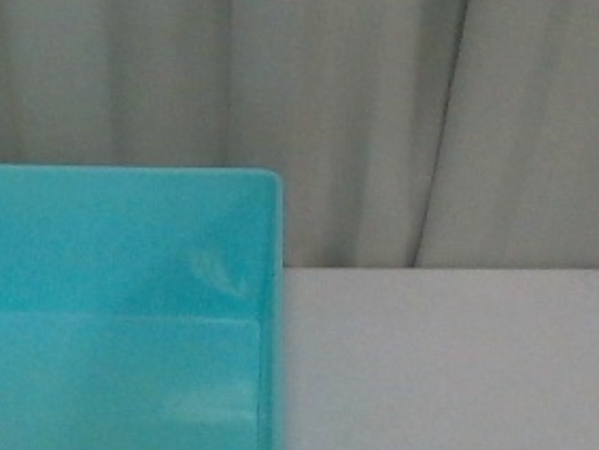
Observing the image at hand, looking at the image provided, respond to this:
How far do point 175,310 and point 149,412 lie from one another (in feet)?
0.265

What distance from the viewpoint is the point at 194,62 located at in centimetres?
49.3

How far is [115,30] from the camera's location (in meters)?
0.470

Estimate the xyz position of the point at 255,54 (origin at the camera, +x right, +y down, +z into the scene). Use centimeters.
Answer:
(-2.5, -9.7, 48.0)

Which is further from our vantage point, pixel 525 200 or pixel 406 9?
pixel 525 200

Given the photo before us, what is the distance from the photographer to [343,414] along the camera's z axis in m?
0.458

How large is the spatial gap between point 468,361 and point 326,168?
0.145 m

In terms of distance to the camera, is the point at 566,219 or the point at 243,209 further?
the point at 566,219

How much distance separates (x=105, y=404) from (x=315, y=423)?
0.113 m

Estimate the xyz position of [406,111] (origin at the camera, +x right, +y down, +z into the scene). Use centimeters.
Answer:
(6.3, -6.8, 51.3)

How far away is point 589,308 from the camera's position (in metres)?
0.559

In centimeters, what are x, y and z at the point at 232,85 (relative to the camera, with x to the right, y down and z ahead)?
(-3.9, -8.1, 49.2)

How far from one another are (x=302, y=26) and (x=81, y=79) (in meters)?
0.130

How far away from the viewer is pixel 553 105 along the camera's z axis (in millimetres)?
507

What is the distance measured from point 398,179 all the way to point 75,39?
0.215 m

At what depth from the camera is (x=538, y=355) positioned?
0.514 meters

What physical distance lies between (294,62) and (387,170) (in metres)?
0.097

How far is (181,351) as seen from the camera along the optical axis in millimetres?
490

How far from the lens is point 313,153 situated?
52.6cm

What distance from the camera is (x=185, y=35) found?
483 millimetres
